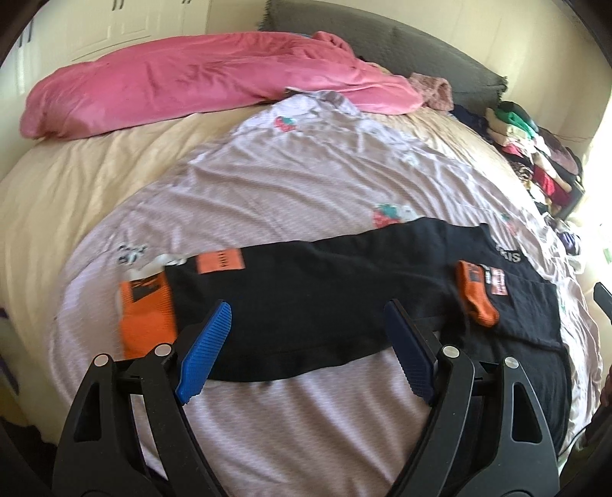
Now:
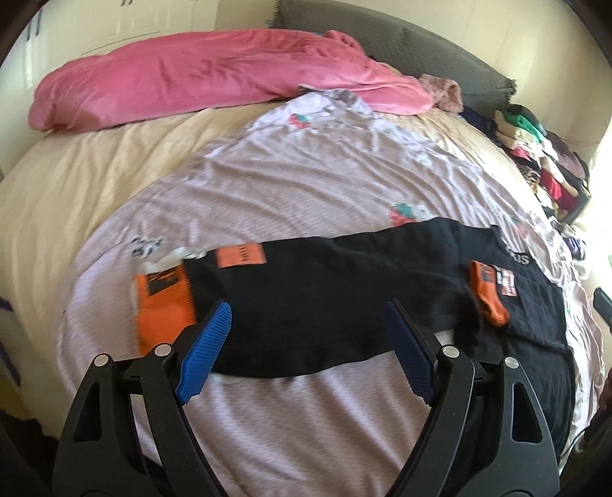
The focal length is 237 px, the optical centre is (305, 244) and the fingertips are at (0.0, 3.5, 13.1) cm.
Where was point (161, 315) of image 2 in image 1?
[144, 322]
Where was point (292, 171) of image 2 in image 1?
[274, 175]
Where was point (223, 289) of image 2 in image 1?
[201, 296]
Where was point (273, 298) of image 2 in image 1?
[251, 303]
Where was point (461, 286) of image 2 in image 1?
[446, 287]
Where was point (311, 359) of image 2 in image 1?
[287, 363]
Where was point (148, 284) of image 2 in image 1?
[132, 290]
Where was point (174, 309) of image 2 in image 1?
[156, 315]
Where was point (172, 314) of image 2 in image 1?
[154, 320]
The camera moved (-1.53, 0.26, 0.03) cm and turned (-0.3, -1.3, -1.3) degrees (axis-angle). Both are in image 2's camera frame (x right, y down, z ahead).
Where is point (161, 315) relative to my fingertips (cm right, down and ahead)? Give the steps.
Match in image 1: (144, 322)
Lens distortion: too large to triangulate
Estimated depth ≈ 14.5 cm
Right of the camera ≈ -10.6 cm
Down from the camera ≈ 5.3 cm
Offset = (right, down, depth) - fingertips = (-10.6, 5.3, 14.5) - (0.0, 3.5, 13.1) = (-10.6, 1.8, 1.4) cm
Between the fingers? no
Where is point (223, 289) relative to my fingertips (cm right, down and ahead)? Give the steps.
Match in image 1: (201, 296)
Lens distortion: too large to triangulate
Estimated depth ≈ 17.5 cm
Right of the camera ≈ -6.4 cm
Down from the camera ≈ 3.6 cm
Offset = (right, down, depth) - fingertips = (-6.4, 3.6, 17.5) - (0.0, 3.5, 13.1) = (-6.4, 0.1, 4.4) cm
Between the fingers? no
